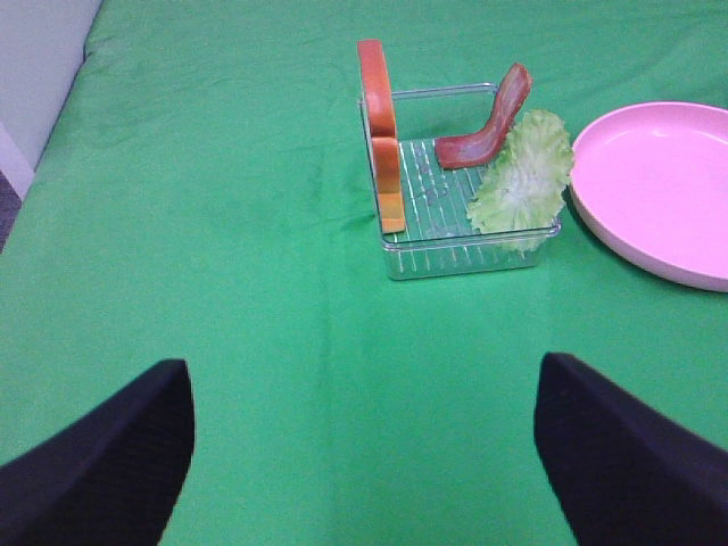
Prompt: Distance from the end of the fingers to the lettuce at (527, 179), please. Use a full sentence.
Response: The lettuce at (527, 179) lies roughly 14.7 in from the fingertips.

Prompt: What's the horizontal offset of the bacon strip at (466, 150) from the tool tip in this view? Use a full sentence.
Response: The lateral move that lines the hand up with the bacon strip at (466, 150) is 4.2 in to the right.

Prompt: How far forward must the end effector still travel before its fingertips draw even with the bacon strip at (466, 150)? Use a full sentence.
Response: Projected onto the approach axis, the distance from the fingertips to the bacon strip at (466, 150) comes to 17.1 in.

